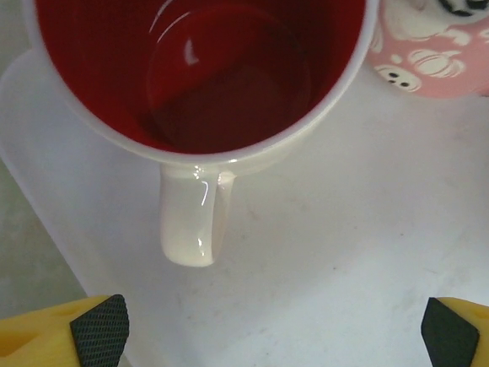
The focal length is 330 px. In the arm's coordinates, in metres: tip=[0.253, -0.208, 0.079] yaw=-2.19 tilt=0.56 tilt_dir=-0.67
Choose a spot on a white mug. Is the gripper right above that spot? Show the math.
White mug: at (197, 180)
Spot straight below the gripper: (270, 258)
Error right in the picture ≈ -0.021 m
Error up in the picture ≈ 0.032 m
Picture right, in the arm's axes = (cos(yaw), sin(yaw)) = (cos(-2.19), sin(-2.19)) = (-0.580, -0.814)
Picture up, in the arm's axes = (-sin(yaw), cos(yaw)) = (0.814, -0.580)
Move = error right × picture right + error up × picture up = -0.021 × (-0.580, -0.814) + 0.032 × (0.814, -0.580) = (0.038, -0.001) m
Target = tip + move = (0.253, -0.208) + (0.038, -0.001) = (0.291, -0.209) m
Length of the move = √(0.038² + (-0.001)²) = 0.038 m
Lined up (within 0.02 m)? 0.038 ≥ 0.02, so no
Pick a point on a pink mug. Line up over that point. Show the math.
Pink mug: at (448, 41)
Spot straight below the gripper: (270, 258)
Error right in the picture ≈ 0.056 m
Error up in the picture ≈ 0.079 m
Picture right, in the arm's axes = (cos(yaw), sin(yaw)) = (cos(-2.19), sin(-2.19)) = (-0.580, -0.814)
Picture up, in the arm's axes = (-sin(yaw), cos(yaw)) = (0.814, -0.580)
Move = error right × picture right + error up × picture up = 0.056 × (-0.580, -0.814) + 0.079 × (0.814, -0.580) = (0.032, -0.091) m
Target = tip + move = (0.253, -0.208) + (0.032, -0.091) = (0.285, -0.299) m
Length of the move = √(0.032² + (-0.091)²) = 0.096 m
Lined up to begin with (within 0.02 m)? 0.096 ≥ 0.02, so no
